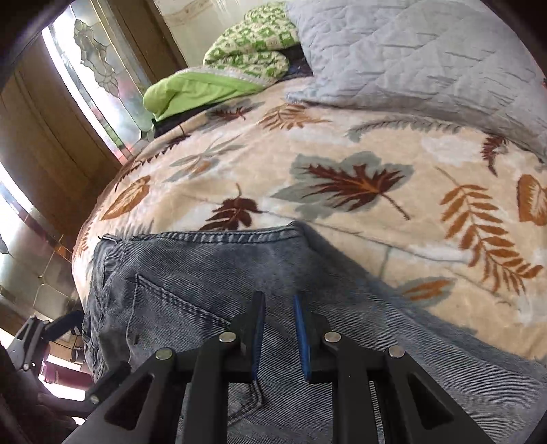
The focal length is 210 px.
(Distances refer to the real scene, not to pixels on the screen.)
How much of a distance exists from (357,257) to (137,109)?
108.6 cm

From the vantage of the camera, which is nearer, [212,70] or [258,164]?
[258,164]

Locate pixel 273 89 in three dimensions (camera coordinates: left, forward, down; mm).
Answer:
(8, 430, -383)

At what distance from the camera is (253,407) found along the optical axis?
109 mm

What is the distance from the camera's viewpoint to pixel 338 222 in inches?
7.45

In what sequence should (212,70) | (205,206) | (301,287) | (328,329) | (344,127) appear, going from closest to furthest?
(328,329) < (301,287) < (205,206) < (344,127) < (212,70)

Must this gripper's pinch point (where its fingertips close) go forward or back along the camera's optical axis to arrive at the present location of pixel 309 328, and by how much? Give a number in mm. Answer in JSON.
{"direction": "back", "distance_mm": 43}

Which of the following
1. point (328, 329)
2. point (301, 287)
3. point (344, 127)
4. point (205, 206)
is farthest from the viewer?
point (344, 127)

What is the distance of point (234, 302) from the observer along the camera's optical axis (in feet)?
0.472

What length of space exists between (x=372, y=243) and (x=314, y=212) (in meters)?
0.064

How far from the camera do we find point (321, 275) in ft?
0.461

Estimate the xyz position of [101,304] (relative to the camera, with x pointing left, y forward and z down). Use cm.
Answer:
(18.8, 15.9, 6.7)

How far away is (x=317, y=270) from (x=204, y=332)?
0.306ft

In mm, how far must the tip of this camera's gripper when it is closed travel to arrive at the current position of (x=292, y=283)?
17

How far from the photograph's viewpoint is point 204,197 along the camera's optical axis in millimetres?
258

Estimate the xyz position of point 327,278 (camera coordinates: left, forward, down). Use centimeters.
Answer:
(-3.4, 14.0, 2.5)

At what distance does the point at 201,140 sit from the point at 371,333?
45.1 centimetres

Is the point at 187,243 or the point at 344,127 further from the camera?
the point at 344,127

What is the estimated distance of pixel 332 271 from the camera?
0.143 meters

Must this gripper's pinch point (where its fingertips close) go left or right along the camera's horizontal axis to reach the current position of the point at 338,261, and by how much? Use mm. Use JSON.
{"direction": "right", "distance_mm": 44}

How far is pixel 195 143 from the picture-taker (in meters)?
0.398

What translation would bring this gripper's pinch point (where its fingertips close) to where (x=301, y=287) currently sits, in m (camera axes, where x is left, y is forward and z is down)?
(-0.016, 0.010, -0.005)

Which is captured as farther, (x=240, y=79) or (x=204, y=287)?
(x=240, y=79)

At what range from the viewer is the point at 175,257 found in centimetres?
16.4

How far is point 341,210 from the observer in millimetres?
197

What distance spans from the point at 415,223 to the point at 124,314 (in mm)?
286

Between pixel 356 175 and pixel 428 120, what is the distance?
220mm
